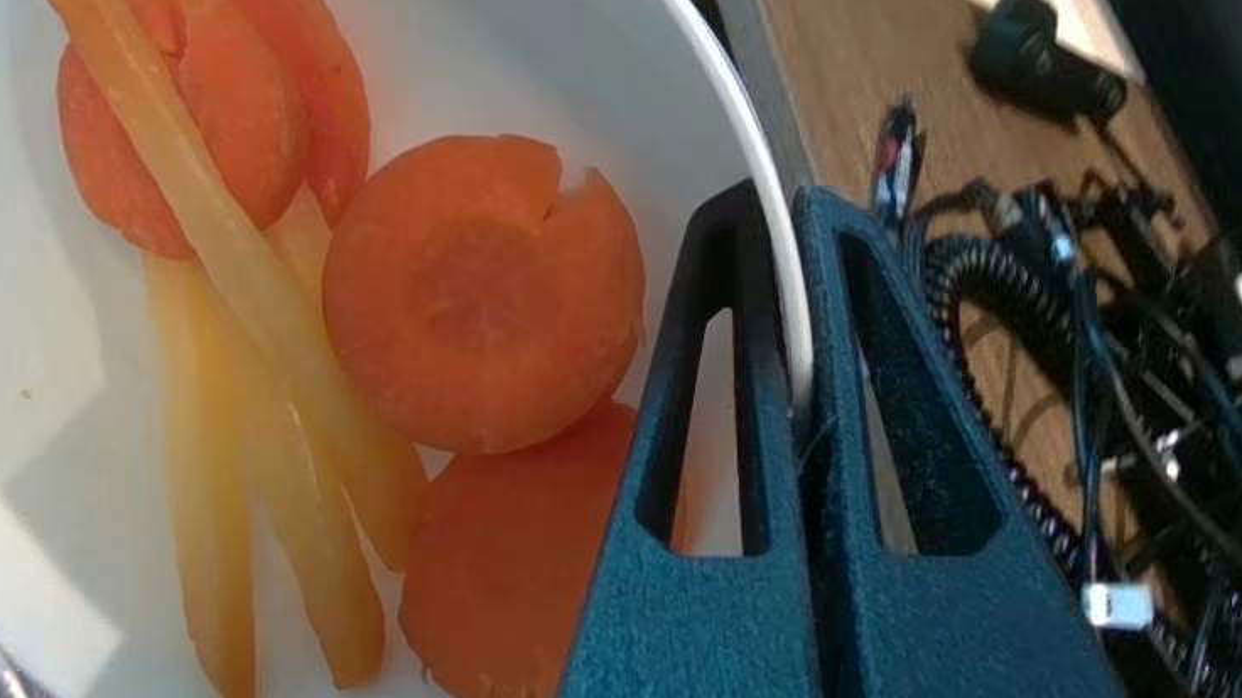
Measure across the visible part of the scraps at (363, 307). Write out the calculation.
Actual span ~ 6.9 cm
Edges: (163, 358), (638, 239)
Span in pixels = sqrt((638 - 163)**2 + (358 - 239)**2) = 490 px
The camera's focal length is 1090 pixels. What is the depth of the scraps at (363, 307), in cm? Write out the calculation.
Distance = focal length * actual span / span in pixels = 1090 * 6.9 / 490 = 15.3 cm
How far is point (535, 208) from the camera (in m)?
0.147
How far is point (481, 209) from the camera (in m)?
0.147
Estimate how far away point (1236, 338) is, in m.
0.512
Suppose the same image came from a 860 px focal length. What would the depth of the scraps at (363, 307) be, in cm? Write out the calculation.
Distance = focal length * actual span / span in pixels = 860 * 6.9 / 490 = 12.1 cm
